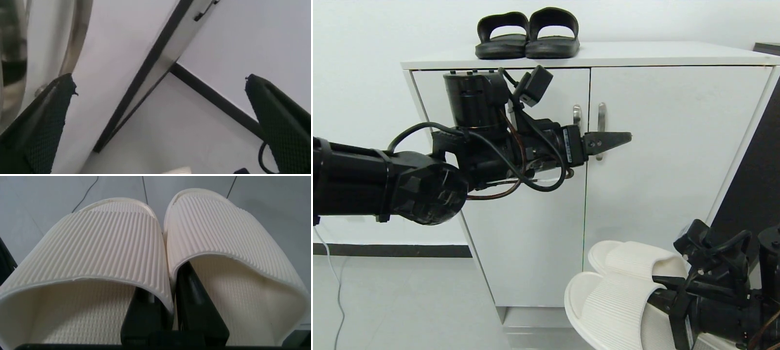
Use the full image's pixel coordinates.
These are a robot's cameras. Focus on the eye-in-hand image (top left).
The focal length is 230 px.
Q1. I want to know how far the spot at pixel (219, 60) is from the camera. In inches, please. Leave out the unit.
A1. 50.5

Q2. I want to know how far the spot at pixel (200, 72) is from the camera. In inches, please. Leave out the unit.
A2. 53.5

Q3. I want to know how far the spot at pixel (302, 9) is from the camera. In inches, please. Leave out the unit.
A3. 40.6

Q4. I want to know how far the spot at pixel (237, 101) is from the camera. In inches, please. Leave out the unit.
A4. 53.2

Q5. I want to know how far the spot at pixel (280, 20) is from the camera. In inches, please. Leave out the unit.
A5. 42.5

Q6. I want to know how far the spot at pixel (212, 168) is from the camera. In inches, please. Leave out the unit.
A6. 44.0

